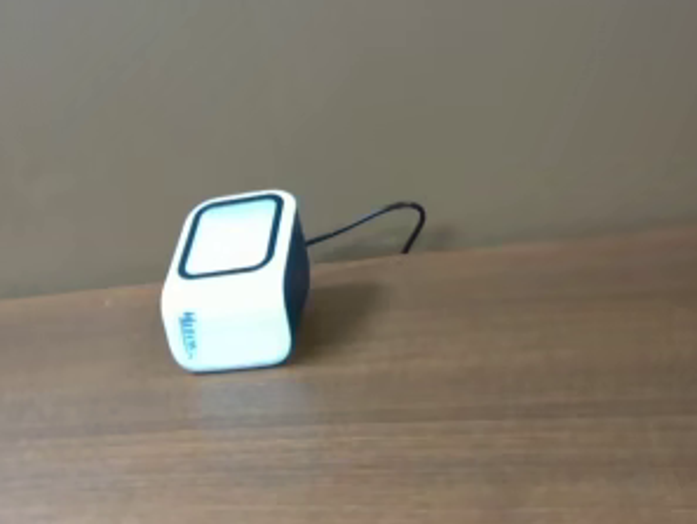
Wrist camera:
Give the 3D distance separating the point at (662, 457) and the point at (210, 196).
448 mm
which one is more distant the point at (662, 457) or the point at (210, 196)
the point at (210, 196)
What's the camera depth reading for the point at (594, 433)?
394 mm
Which is the more distant of the point at (116, 132) and the point at (282, 252)?
the point at (116, 132)
What's the distance from my viewpoint to the point at (432, 475)?
391 mm
how far apart the point at (48, 339) and the point at (594, 433)
462 mm
Roughly how far is the point at (282, 252) from the point at (116, 132) in the actual scene?
244 mm
Report the depth value at the point at (48, 339).
649 mm
